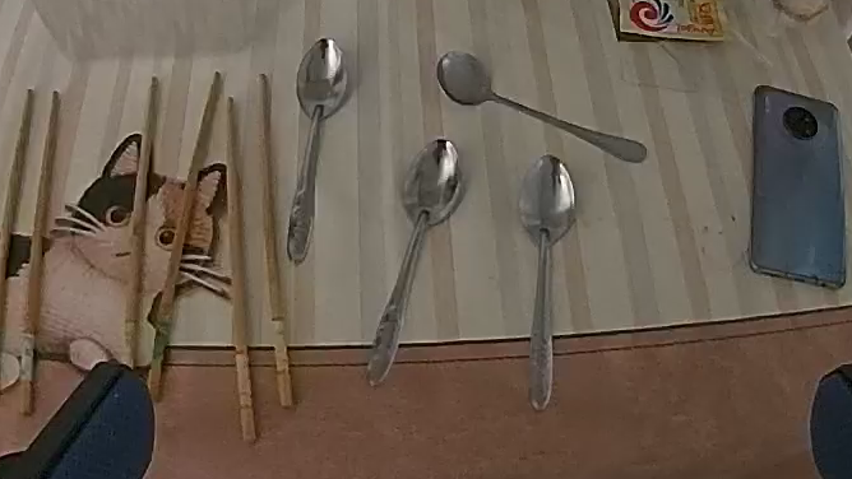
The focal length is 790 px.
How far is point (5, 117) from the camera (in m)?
0.489
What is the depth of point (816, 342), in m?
0.470
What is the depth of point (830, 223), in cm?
51.1
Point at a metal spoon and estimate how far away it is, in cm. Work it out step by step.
Location: (463, 75)
Edges: (438, 65), (631, 161)
Apparent size = sqrt((631 - 438)**2 + (161 - 65)**2) = 216 px
True size ~ 14.8 cm
Distance = focal length * true size / apparent size = 790 * 14.8 / 216 = 54.1 cm
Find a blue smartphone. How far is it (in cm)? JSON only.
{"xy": [796, 144], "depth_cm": 54.2}
